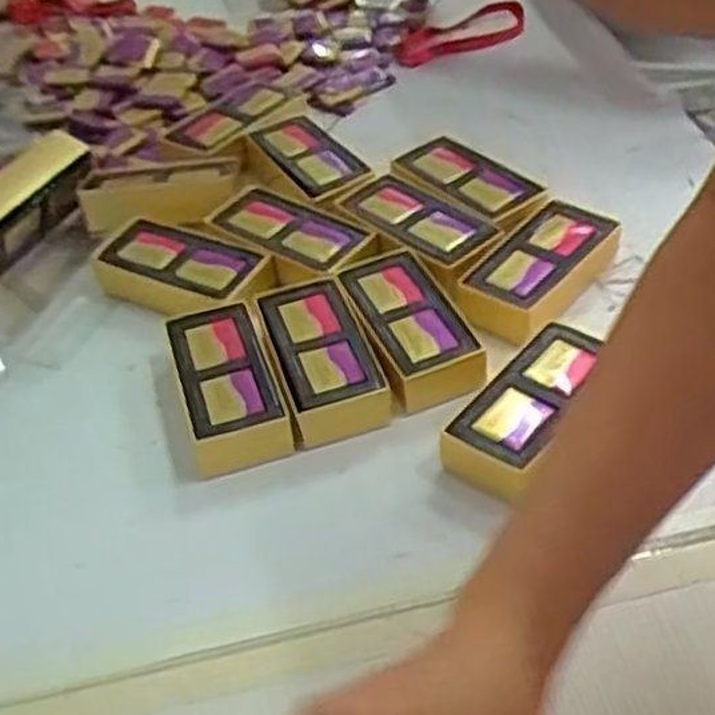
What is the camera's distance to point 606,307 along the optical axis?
2.019ft

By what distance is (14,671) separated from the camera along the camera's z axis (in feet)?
1.49

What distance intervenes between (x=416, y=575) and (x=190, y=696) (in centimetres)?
12.7

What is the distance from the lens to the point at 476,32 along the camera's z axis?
2.967ft

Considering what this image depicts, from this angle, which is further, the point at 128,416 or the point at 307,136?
the point at 307,136

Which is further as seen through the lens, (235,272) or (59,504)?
(235,272)

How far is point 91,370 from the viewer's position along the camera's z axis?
2.017ft

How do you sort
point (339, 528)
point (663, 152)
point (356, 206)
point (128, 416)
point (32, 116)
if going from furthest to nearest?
point (32, 116), point (663, 152), point (356, 206), point (128, 416), point (339, 528)

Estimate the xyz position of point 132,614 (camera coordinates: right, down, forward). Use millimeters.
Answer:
(-115, 132, 472)

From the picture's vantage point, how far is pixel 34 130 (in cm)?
84.1

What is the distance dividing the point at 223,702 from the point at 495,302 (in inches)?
11.49

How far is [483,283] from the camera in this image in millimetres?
603

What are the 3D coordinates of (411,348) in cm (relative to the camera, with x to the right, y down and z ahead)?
(3.3, -0.5, 56.4)

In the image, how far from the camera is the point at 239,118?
2.522 feet

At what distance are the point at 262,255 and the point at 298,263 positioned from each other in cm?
2.5

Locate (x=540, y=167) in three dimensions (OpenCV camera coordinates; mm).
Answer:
(146, -150, 752)

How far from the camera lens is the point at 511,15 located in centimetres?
92.3

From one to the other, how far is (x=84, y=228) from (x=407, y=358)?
29.5cm

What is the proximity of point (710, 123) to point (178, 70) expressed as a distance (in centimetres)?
56.8

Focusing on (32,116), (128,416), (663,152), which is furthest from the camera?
(32,116)

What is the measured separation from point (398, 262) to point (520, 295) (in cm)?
8.6

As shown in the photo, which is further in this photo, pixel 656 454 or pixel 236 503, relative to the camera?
pixel 236 503

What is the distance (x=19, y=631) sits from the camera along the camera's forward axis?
472 mm
